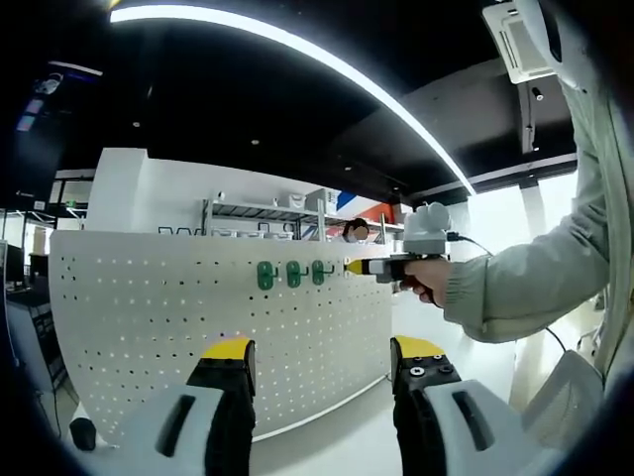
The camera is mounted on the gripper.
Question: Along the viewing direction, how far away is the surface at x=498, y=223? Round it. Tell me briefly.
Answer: About 13 ft.

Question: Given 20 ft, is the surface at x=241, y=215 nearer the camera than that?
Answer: yes

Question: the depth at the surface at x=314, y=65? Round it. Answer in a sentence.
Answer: I'd say 5 ft.

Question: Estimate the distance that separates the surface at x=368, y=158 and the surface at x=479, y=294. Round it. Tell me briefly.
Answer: roughly 12 ft

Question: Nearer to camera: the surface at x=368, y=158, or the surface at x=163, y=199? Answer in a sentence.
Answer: That's the surface at x=163, y=199.

